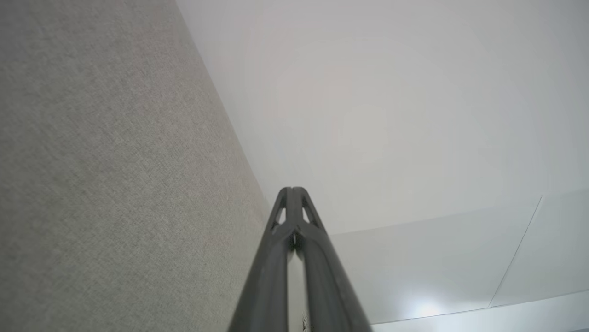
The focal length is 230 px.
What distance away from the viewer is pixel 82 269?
13.0 centimetres

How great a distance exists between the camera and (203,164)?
277 millimetres

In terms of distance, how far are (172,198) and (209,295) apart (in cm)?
11.2

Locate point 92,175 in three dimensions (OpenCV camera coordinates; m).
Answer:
(-0.135, 0.011, 0.146)

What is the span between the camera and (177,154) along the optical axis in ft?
0.767

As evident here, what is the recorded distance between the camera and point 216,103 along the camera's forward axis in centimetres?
37.0

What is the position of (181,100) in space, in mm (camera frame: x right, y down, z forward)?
(-132, -68, 264)

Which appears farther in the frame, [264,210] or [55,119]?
[264,210]

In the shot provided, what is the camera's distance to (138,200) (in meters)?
0.177

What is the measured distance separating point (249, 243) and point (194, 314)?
0.146 m

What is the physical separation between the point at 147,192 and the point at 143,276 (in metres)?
0.066

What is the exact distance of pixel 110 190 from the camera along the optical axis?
156 mm

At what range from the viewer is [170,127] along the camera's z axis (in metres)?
0.232

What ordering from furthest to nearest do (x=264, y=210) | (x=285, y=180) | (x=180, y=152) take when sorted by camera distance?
(x=285, y=180)
(x=264, y=210)
(x=180, y=152)

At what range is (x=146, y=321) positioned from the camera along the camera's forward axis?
16.3 cm

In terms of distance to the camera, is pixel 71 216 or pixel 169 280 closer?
pixel 71 216

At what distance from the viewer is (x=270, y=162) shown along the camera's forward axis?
2.242 feet

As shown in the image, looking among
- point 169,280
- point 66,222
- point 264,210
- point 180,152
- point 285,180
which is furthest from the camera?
point 285,180

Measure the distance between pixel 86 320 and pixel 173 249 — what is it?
0.077 meters

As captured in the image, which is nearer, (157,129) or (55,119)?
(55,119)

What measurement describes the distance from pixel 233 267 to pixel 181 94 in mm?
226

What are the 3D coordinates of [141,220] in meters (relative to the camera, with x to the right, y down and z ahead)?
(-0.120, 0.049, 0.176)

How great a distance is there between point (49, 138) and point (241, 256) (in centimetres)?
25.5
